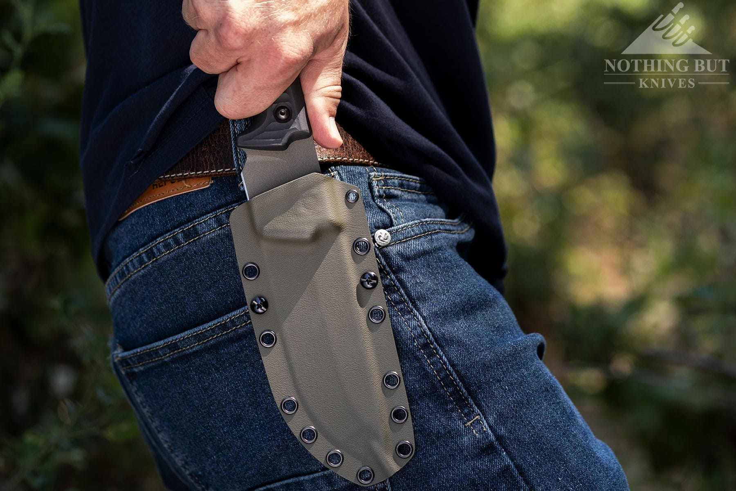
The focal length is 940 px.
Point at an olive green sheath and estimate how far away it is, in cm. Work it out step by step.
Location: (325, 325)
Endpoints: (283, 184), (371, 482)
Apparent span = sqrt((371 - 283)^2 + (482 - 184)^2) = 311 px
Real span: about 18.0 cm
Distance from the camera = focal length * real span / apparent span = 940 * 18.0 / 311 = 54.4 cm
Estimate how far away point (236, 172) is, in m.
0.547
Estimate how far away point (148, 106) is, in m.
0.569
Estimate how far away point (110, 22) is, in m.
0.597
